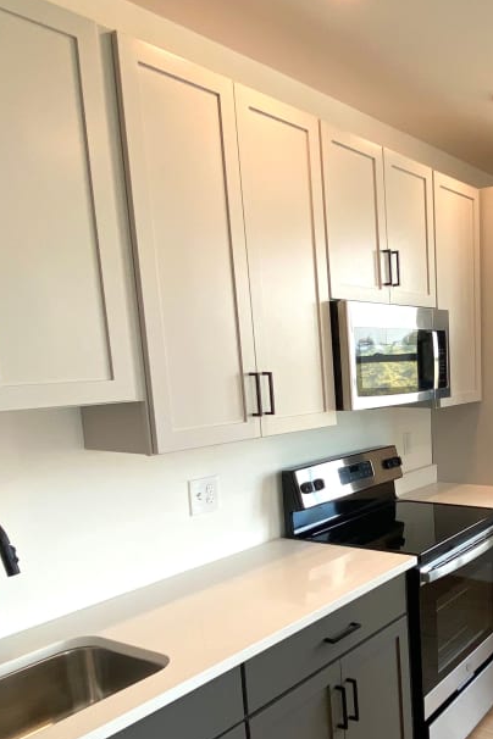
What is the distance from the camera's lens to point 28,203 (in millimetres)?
1502

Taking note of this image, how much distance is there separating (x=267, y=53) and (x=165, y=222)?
0.97m

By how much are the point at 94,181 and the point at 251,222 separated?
0.57 meters

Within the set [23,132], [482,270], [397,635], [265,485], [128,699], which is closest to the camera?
[128,699]

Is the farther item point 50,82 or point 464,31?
point 464,31

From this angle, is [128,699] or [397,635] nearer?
[128,699]

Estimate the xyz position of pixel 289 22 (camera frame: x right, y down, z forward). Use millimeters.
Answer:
(130, -1042, 2185)

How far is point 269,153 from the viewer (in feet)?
7.06

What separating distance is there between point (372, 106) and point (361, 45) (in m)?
0.63

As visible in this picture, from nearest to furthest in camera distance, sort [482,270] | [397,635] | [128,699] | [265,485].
[128,699], [397,635], [265,485], [482,270]

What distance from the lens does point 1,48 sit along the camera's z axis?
4.87 feet

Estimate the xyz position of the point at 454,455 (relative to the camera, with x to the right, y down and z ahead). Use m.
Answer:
(1.12, 0.47, 3.56)

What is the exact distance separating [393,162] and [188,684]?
213 cm

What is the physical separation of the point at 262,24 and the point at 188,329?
3.38 feet

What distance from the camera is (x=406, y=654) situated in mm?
2144

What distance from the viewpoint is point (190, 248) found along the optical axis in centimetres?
188

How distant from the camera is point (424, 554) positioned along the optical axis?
2.20 metres

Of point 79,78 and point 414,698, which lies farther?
point 414,698

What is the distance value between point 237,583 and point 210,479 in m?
0.41

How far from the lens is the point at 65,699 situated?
1.59 m

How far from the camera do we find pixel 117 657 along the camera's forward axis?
5.14 feet

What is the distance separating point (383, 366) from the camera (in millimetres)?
2563

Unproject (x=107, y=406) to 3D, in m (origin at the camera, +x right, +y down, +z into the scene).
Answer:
(-0.38, 0.11, 1.83)
